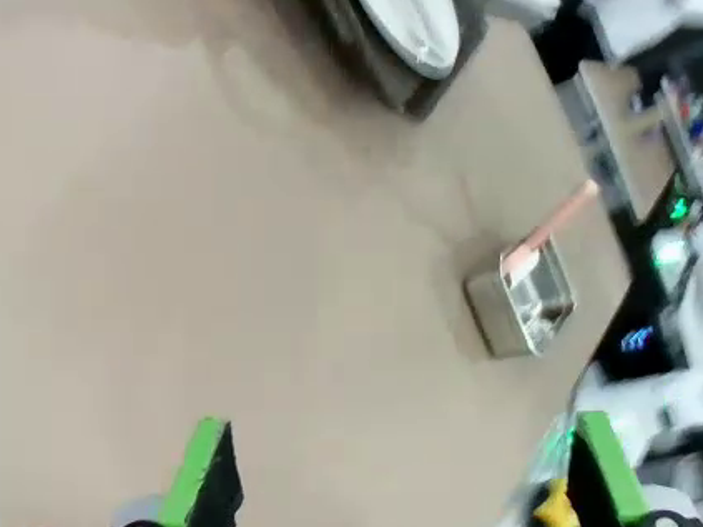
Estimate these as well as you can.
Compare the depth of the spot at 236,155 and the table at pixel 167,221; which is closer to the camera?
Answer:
That's the table at pixel 167,221.
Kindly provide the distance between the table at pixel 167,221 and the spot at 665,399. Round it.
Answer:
I'd say 98 centimeters.
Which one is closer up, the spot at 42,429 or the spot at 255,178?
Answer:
It's the spot at 42,429.
